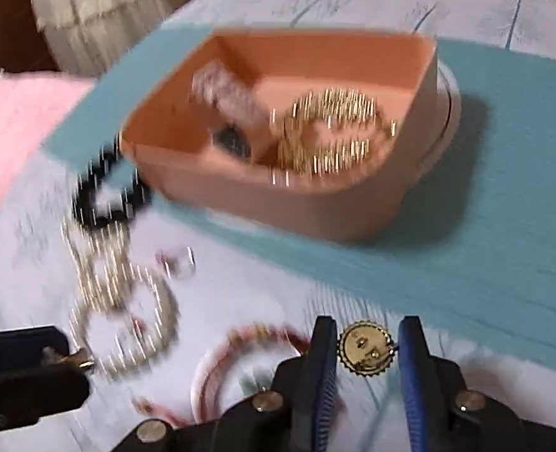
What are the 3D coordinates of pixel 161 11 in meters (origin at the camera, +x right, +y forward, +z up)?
(-0.467, 1.207, 0.761)

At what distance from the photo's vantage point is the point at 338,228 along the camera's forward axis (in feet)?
0.58

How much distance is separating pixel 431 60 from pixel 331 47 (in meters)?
0.08

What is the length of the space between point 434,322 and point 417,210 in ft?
0.20

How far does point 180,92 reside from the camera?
10.51 inches

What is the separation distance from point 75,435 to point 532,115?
1.115 feet

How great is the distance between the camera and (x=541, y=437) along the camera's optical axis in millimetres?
55

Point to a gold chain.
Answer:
(331, 137)

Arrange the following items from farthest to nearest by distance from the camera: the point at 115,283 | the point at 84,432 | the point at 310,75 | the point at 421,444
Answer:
the point at 310,75
the point at 115,283
the point at 84,432
the point at 421,444

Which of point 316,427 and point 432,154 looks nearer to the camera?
point 316,427

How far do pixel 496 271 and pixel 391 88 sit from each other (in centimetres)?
14.7

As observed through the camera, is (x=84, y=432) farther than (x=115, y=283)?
No

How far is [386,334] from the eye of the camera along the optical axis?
0.12 metres

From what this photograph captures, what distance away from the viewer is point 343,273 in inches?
7.10

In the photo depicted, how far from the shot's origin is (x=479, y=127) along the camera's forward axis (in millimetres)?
204

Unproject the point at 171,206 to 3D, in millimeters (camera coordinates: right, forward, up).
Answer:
(-71, 248, 13)

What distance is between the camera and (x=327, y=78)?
0.27 m

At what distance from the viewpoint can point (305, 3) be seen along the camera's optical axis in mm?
378
